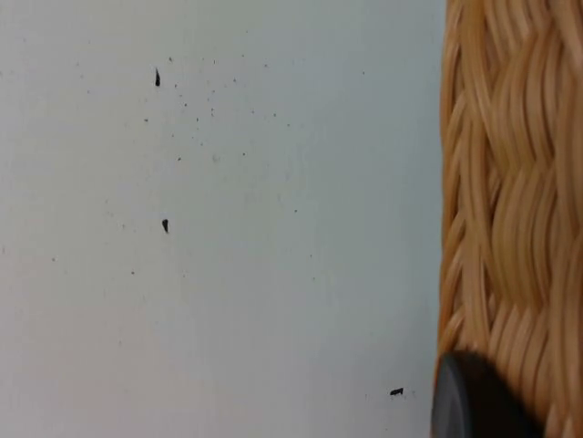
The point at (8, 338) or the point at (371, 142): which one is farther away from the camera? The point at (371, 142) lies farther out.
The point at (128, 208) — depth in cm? It's 21.4 centimeters away.
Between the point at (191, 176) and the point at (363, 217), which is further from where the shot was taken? The point at (363, 217) is more distant.
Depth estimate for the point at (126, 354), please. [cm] I'd estimate 21.4 centimeters.
